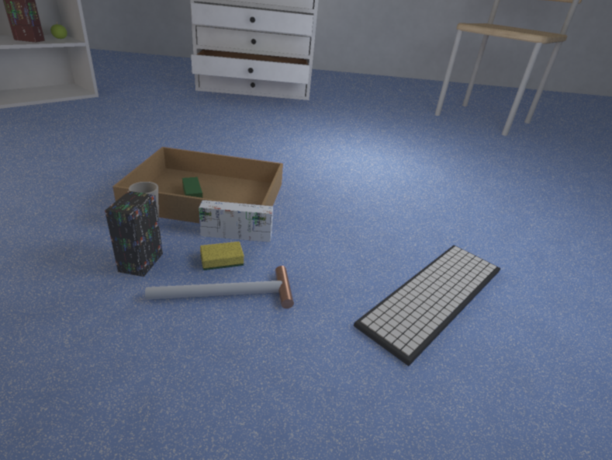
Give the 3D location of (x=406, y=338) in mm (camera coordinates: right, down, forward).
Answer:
(193, 207, 747)

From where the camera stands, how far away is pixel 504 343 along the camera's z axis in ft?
2.573

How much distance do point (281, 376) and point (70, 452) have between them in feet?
1.035

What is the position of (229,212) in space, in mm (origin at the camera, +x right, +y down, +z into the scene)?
(-187, -43, 958)

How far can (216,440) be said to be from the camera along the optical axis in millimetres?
568

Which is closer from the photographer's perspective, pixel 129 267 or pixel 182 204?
pixel 129 267

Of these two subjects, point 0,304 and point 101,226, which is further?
point 101,226

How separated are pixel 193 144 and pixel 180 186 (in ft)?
1.212

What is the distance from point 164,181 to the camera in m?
1.224

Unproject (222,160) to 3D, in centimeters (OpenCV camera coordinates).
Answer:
(-27.1, -22.5, 126.3)

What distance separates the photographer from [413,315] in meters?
0.801

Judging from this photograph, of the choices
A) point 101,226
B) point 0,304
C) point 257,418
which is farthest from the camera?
point 101,226

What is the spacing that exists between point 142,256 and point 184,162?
21.20 inches

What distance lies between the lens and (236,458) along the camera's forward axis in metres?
0.550

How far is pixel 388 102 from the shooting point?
7.733 ft

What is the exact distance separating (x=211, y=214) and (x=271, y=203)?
0.222 m

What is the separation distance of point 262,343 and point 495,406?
0.416 metres

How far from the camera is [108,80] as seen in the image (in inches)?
85.71

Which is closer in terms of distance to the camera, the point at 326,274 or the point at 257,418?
the point at 257,418

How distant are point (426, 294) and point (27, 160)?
4.224 ft

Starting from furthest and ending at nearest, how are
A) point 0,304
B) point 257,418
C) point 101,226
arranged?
point 101,226 → point 0,304 → point 257,418

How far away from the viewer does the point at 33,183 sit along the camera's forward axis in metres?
1.142

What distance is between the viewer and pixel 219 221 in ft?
3.186
